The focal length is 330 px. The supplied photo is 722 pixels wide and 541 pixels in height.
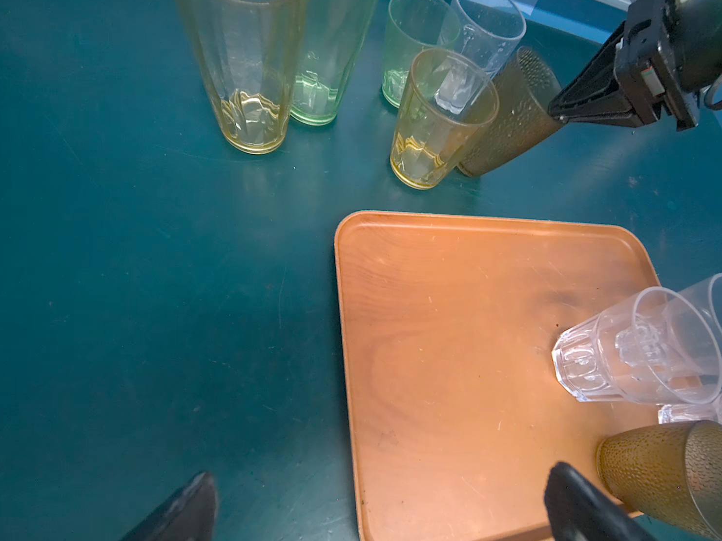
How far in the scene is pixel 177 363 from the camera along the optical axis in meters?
0.231

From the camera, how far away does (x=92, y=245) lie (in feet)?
0.824

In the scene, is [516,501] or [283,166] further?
[283,166]

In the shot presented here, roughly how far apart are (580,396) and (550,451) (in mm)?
58

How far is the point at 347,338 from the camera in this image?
0.261 meters

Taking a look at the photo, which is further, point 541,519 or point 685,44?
point 541,519

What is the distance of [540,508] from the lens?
0.242 m

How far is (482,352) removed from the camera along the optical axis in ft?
0.933

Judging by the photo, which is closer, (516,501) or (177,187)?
(516,501)

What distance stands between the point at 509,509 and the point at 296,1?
1.171 ft

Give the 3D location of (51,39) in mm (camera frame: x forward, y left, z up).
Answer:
(313, 265, 186)

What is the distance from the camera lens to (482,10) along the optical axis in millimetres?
368

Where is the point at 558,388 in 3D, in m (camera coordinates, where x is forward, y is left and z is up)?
(0.289, -0.185, -0.103)

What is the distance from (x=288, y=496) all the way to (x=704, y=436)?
0.300 metres

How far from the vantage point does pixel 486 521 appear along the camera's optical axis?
23.0 centimetres

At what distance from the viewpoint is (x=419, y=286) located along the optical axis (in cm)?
29.7

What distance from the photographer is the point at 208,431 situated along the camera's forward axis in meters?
0.219

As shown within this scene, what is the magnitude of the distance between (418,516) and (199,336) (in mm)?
198

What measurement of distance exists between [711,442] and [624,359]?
0.082 metres

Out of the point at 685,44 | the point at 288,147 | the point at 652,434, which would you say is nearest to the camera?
the point at 685,44

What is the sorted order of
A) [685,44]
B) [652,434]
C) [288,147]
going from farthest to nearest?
[288,147]
[652,434]
[685,44]

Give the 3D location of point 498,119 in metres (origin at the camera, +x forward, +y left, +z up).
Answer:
(0.308, -0.130, 0.131)

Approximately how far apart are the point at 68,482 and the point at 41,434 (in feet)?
0.104
